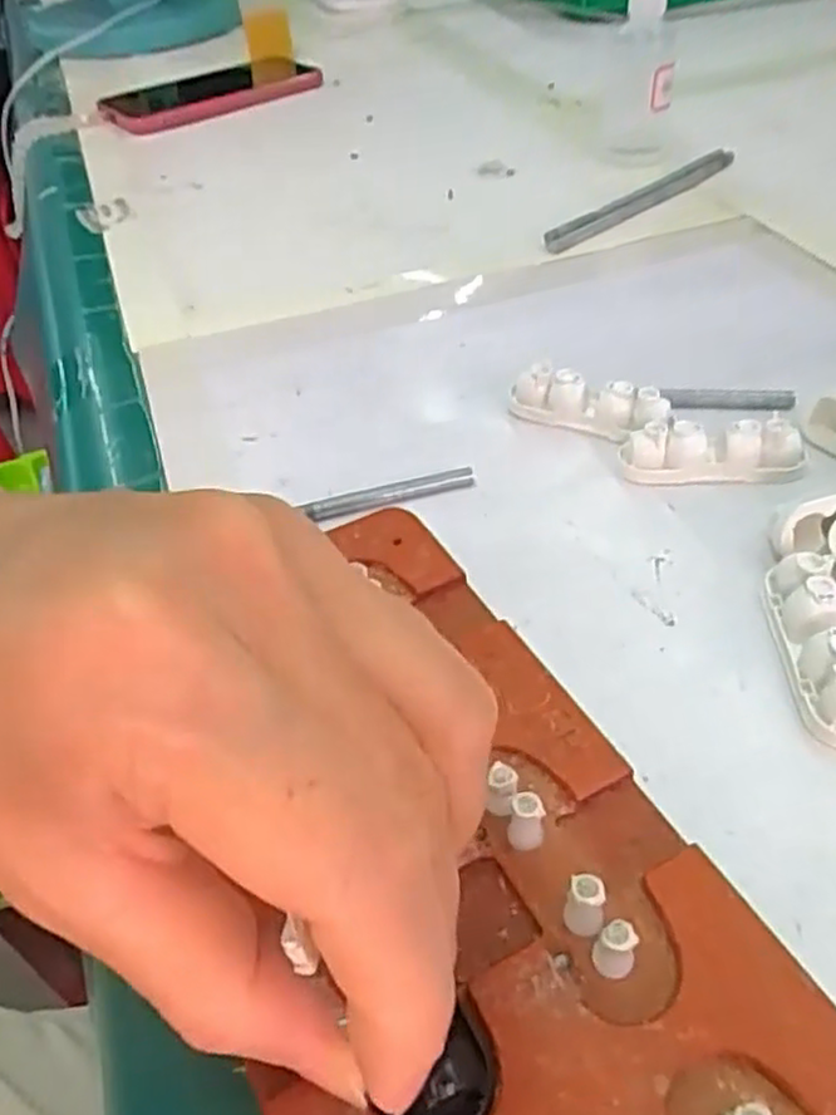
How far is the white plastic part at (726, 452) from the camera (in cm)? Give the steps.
Edge pixels: (618, 454), (805, 448)
Physical size ≈ 6.4 cm
Size in the image = sqrt((805 - 618)^2 + (454 - 448)^2) = 187 px
Focal length ≈ 860 px
Distance from the camera = focal length * physical size / size in the image = 860 * 6.4 / 187 = 29.4 cm
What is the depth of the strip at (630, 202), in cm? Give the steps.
Edge pixels: (544, 247), (734, 155)
Physical size ≈ 11.4 cm
Size in the image = sqrt((734 - 544)^2 + (247 - 155)^2) = 211 px
Distance from the camera = focal length * physical size / size in the image = 860 * 11.4 / 211 = 46.5 cm
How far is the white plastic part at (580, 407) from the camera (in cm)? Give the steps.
Edge pixels: (511, 388), (666, 420)
Physical size ≈ 5.8 cm
Size in the image = sqrt((666 - 511)^2 + (420 - 388)^2) = 158 px
Distance from the camera = focal length * physical size / size in the image = 860 * 5.8 / 158 = 31.6 cm
